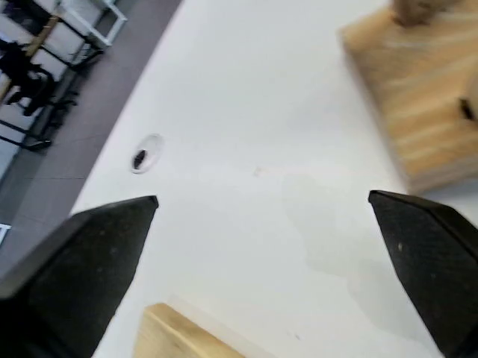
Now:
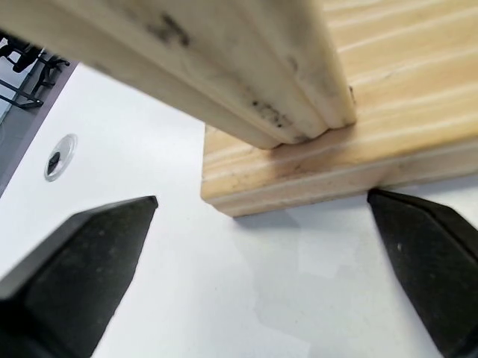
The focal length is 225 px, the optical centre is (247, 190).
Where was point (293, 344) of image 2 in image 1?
hidden
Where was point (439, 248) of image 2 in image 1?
on the gripper
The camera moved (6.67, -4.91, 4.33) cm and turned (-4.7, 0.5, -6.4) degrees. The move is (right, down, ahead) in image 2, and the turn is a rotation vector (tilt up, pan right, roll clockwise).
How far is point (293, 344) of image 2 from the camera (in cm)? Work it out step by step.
Match in image 1: hidden, so can't triangulate
Depth by eye ≈ 9.6 cm
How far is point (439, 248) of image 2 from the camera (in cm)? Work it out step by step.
Match in image 1: it moves with the camera, so can't triangulate
Depth by eye ≈ 6.0 cm
